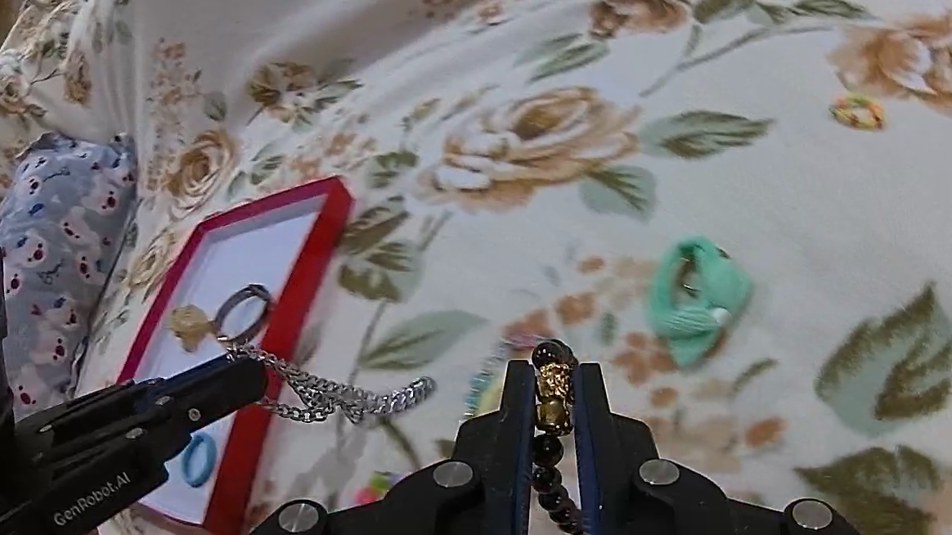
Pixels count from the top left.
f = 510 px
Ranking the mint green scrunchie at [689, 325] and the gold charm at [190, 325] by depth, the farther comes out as the gold charm.
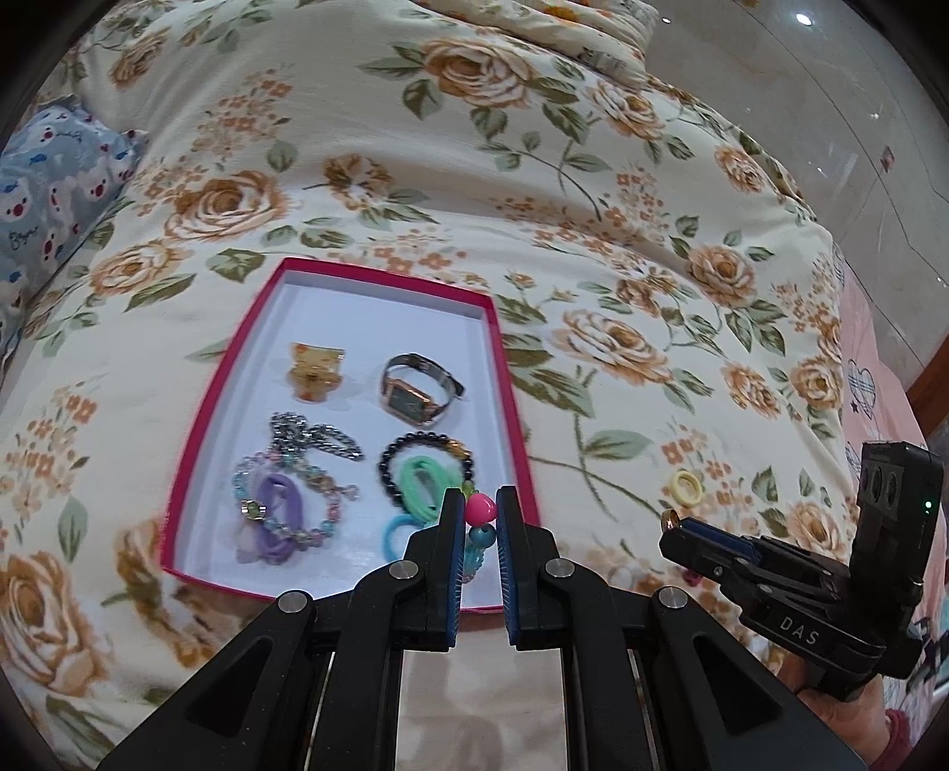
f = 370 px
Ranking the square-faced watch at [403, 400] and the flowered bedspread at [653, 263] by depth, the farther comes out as the flowered bedspread.
